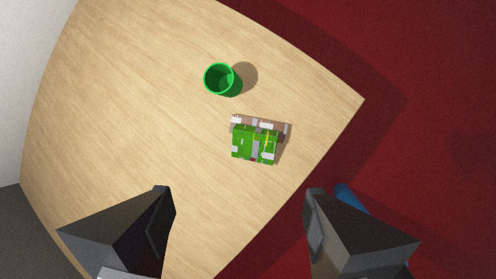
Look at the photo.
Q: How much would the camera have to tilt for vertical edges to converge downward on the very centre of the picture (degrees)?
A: 12
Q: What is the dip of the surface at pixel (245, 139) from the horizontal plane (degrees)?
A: 26
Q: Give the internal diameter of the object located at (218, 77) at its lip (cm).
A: 5.4
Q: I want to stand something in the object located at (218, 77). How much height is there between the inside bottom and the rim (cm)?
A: 8.3
